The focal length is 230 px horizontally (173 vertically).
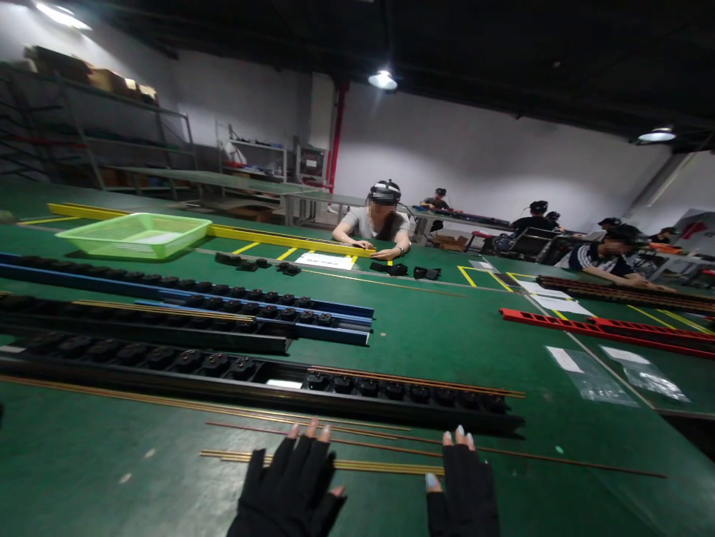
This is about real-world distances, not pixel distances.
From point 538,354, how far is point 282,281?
32.76 inches

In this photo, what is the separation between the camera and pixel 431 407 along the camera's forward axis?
36.7 centimetres

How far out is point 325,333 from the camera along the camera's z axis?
1.800ft

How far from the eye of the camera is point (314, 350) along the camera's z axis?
1.755ft

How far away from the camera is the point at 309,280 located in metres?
0.88

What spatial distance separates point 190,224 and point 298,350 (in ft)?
3.28

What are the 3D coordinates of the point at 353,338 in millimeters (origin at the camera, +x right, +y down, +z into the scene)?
(-5, 216, 551)

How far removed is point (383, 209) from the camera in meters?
1.43

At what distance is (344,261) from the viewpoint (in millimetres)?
1080

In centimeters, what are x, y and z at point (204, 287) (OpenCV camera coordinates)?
(-38.1, 6.5, 66.6)

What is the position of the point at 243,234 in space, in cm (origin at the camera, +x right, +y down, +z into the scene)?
(-50.1, -20.5, 114.8)

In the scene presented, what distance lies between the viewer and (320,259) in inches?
41.76

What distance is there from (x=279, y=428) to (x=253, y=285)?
522 mm

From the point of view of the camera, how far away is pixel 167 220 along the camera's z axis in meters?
1.18

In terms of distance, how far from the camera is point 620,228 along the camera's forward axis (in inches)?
60.68
